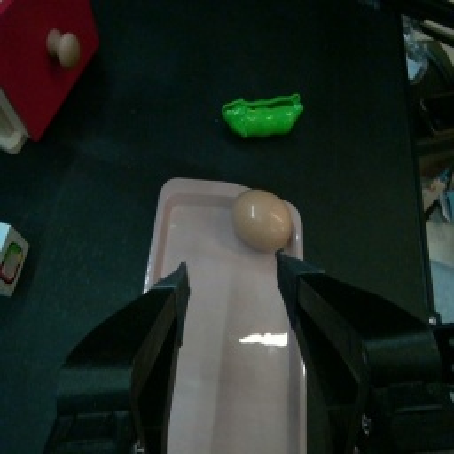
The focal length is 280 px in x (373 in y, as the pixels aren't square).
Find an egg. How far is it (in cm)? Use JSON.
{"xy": [261, 219], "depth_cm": 25.9}
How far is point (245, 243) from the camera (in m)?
0.286
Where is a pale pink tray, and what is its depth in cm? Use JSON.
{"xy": [240, 383], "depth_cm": 24.5}
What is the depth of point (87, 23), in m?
0.283
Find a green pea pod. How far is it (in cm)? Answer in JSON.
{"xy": [277, 116], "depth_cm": 31.7}
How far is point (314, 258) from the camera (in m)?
0.296
